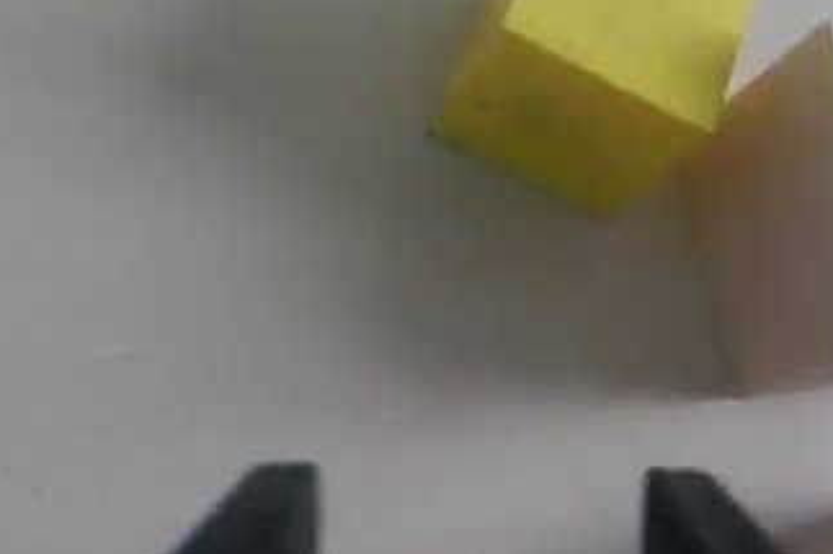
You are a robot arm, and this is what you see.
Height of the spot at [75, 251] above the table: 0.0 in.
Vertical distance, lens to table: 11.9 in.
